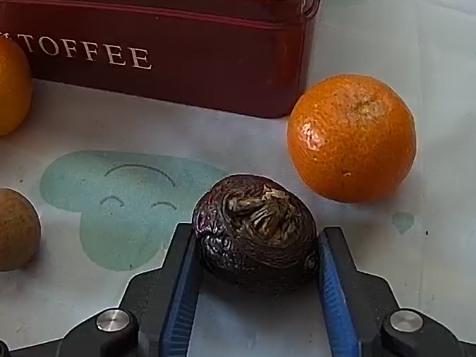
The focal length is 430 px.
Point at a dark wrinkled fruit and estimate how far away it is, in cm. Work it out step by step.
Position in the image: (254, 230)
Endpoints: (195, 234), (316, 234)
Size in the image = 316 - 195 = 121 px
Real size ≈ 3.2 cm
Distance = focal length × real size / size in the image = 430 × 3.2 / 121 = 11.4 cm
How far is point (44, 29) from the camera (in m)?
0.150
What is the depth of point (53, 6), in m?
0.139
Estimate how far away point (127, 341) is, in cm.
7.2
